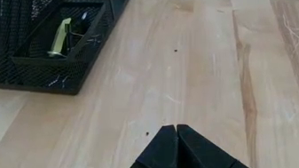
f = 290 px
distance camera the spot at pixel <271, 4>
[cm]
About 34.0 cm.

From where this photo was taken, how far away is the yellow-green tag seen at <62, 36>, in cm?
About 27.7 cm.

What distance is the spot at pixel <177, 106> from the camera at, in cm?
About 23.0 cm.

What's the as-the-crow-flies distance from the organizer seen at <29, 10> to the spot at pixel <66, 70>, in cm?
About 6.9 cm.

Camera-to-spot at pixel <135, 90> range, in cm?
About 24.8 cm.

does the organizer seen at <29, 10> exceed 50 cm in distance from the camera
No.

